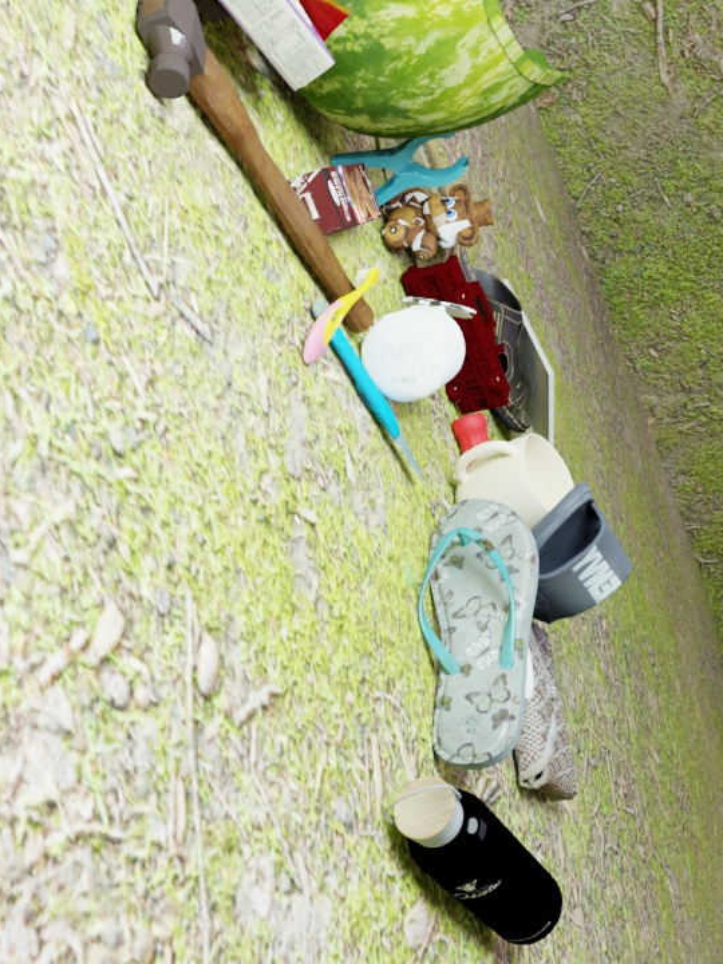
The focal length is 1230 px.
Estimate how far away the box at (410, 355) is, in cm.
110.7
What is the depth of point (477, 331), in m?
1.264
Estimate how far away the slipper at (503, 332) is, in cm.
148.5
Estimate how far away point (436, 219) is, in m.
1.224
